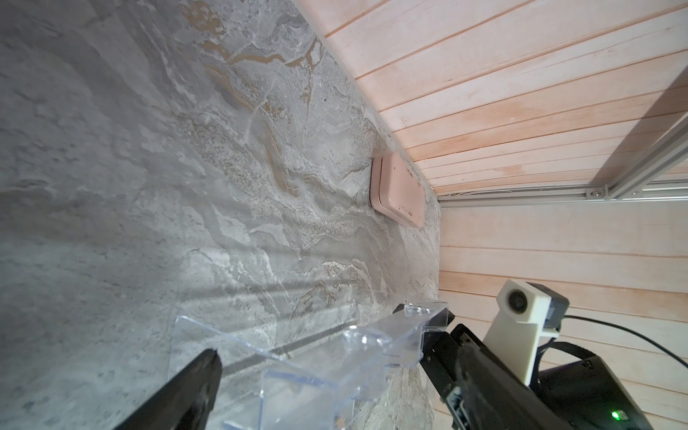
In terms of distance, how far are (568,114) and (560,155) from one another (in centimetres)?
14.7

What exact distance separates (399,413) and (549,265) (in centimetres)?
53.0

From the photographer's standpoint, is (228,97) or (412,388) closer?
(228,97)

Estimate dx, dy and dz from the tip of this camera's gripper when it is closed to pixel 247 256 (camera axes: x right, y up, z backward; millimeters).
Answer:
(-58, 28, -61)

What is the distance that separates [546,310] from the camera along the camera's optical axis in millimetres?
216

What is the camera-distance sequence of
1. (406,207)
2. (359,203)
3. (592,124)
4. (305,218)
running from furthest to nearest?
(592,124) > (406,207) > (359,203) > (305,218)

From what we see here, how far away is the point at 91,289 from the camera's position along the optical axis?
0.314ft

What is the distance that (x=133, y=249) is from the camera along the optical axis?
10.7 centimetres

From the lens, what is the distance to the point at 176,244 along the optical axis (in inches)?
4.78

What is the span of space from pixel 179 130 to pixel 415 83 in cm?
28.6

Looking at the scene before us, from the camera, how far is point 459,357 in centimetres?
9.3

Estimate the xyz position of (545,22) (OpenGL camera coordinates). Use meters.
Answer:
(0.201, 0.180, -0.233)

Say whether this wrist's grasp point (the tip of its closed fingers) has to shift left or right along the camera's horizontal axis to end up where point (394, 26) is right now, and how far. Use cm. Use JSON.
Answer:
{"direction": "right", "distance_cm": 5.5}

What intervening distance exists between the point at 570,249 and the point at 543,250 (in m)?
0.052

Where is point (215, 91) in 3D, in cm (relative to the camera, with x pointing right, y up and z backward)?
(-7.0, 6.9, -13.8)

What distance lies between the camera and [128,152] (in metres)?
0.105

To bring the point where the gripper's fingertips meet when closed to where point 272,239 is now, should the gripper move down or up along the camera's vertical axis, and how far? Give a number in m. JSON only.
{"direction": "up", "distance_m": 0.038}

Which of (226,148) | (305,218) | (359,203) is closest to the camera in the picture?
(226,148)

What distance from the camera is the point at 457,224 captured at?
741mm

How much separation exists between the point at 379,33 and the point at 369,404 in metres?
0.397

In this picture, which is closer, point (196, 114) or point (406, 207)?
point (196, 114)

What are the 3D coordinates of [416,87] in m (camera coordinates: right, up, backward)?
(0.104, 0.163, -0.315)

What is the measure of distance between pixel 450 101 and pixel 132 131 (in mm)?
369

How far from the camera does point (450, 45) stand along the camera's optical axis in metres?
0.255

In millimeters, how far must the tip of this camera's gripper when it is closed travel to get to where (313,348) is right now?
129

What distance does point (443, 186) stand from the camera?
673 millimetres

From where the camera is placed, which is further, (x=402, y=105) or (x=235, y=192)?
(x=402, y=105)
